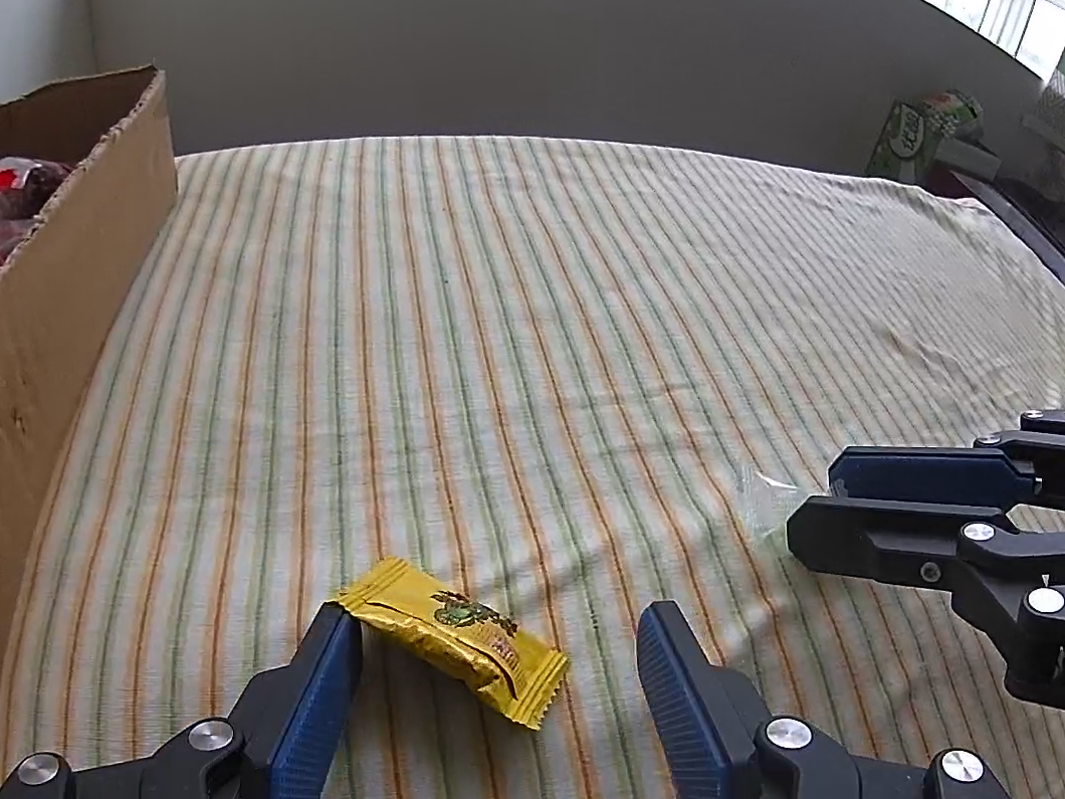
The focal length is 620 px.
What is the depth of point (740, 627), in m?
0.138
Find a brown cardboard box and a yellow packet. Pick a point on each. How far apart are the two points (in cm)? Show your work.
Brown cardboard box: at (17, 406), depth ≈ 11.5 cm
Yellow packet: at (463, 637), depth ≈ 11.1 cm
Gap across the image ≈ 11.8 cm
Depth gap = 11.5 − 11.1 = 0.4 cm
Distance = √(gap across the image² + depth gap²) = √(11.8² + 0.4²) = 11.8 cm
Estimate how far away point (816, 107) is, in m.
0.712
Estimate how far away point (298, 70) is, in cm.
56.8
